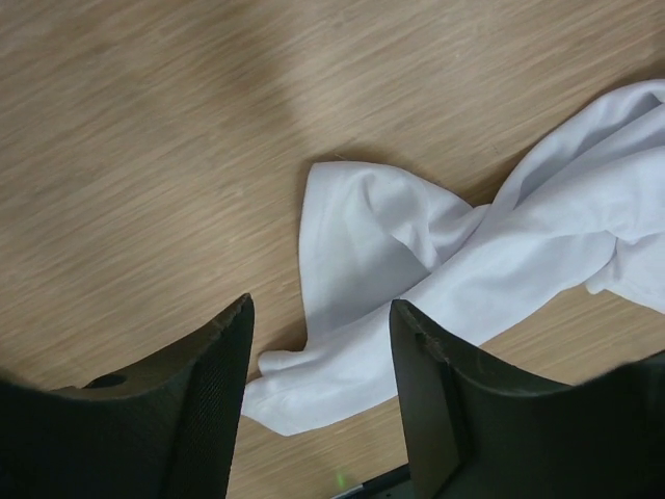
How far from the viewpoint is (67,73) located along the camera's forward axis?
0.173 metres

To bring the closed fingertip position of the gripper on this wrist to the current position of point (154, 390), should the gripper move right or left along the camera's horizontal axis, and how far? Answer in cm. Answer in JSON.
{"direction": "left", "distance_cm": 2.5}

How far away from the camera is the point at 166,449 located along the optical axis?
0.066 meters

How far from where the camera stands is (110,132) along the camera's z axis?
19.0cm

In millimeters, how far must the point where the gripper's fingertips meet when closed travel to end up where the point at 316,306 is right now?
134

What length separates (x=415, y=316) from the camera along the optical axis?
0.396 feet

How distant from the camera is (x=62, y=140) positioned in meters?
0.188

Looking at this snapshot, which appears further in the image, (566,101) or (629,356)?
(629,356)

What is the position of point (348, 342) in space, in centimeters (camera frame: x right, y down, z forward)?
(1.0, 5.7, 25.8)

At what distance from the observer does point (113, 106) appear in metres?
0.184

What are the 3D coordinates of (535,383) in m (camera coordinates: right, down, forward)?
(0.036, 0.023, 0.072)

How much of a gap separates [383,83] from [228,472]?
0.593ft

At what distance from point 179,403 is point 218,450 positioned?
0.034 metres

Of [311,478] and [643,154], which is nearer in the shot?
[643,154]

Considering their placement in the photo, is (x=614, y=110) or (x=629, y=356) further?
(x=629, y=356)

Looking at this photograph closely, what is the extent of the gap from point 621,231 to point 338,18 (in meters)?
0.216

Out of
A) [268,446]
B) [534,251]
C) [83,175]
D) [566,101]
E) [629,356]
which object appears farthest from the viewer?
[629,356]

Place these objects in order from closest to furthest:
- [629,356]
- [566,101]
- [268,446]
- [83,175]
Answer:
[83,175] → [566,101] → [268,446] → [629,356]

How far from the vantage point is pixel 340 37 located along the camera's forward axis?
0.616 ft

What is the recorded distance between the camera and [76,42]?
0.167 meters

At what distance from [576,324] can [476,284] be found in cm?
17.1

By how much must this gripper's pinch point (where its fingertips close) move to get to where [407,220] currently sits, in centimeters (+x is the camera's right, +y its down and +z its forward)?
(4.3, -3.5, 7.1)

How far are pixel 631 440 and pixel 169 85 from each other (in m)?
0.202

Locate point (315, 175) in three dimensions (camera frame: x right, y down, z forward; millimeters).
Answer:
(-10, -41, 216)

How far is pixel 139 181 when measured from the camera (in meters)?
0.207

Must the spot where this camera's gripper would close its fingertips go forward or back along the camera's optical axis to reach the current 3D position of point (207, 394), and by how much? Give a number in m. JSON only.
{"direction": "back", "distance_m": 0.061}

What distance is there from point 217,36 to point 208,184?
0.235 feet
